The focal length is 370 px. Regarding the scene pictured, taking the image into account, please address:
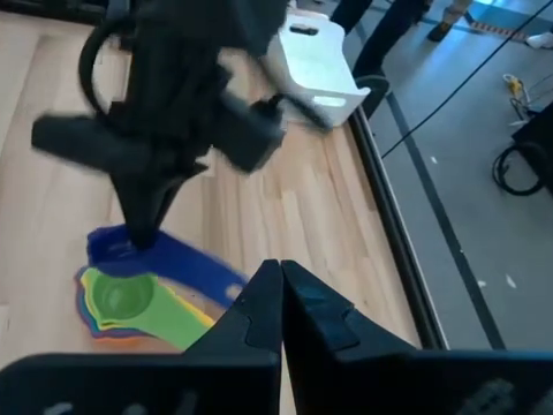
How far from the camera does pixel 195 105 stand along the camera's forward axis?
0.230 metres

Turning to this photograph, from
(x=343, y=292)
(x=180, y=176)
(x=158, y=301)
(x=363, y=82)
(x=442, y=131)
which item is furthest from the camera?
(x=442, y=131)

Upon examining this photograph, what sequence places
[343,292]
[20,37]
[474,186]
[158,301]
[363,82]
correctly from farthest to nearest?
[474,186], [363,82], [20,37], [343,292], [158,301]

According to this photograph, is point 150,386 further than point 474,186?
No

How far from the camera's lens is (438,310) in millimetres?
1567

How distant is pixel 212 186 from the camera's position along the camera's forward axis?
0.516 metres

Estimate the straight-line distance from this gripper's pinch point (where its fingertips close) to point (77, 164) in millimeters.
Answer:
130

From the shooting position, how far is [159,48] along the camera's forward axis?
0.211 meters

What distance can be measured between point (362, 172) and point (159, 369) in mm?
617

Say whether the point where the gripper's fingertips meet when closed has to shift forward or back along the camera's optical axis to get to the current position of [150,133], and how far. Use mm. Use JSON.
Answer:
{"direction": "forward", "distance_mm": 119}

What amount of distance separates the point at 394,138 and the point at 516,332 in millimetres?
1082

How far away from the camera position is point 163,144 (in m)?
0.234

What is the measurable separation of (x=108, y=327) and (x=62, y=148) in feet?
0.650

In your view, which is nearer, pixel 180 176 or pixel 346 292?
pixel 180 176

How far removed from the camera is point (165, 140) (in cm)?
23.4

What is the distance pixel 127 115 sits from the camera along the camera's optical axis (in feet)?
0.751

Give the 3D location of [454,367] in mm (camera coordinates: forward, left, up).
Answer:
(36, -17, -15)

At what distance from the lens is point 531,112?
2.718m

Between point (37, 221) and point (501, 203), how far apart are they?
2.222 m

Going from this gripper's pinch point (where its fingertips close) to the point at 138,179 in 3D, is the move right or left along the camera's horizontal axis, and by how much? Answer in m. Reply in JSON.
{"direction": "left", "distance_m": 0.094}

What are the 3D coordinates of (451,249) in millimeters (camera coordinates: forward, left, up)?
(1776, -797, -194)

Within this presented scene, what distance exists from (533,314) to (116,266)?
76.96 inches

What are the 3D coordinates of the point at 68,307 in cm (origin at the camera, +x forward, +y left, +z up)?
(37.3, 22.0, -10.5)

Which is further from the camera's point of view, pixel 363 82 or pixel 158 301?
pixel 363 82

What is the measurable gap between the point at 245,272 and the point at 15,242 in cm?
26.5

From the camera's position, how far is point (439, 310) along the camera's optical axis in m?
1.569

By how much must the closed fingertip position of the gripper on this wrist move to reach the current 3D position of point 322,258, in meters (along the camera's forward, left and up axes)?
(0.399, -0.059, -0.050)
